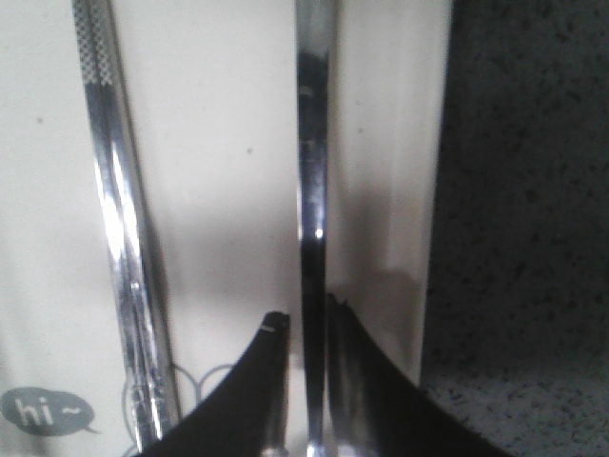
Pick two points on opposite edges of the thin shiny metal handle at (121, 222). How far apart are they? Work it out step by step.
True size ~ 1.1 cm
Endpoints: (105, 225), (144, 219)
Apparent size = sqrt((144 - 105)**2 + (225 - 219)**2) = 39 px
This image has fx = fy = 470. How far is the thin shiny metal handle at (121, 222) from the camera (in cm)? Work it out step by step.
Distance = focal length * true size / apparent size = 470 * 1.1 / 39 = 13.3 cm
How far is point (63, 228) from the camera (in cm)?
13.3
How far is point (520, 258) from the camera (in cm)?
12.3
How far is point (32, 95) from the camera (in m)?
0.12
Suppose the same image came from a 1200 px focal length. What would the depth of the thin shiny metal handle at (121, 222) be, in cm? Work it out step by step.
Distance = focal length * true size / apparent size = 1200 * 1.1 / 39 = 33.8 cm
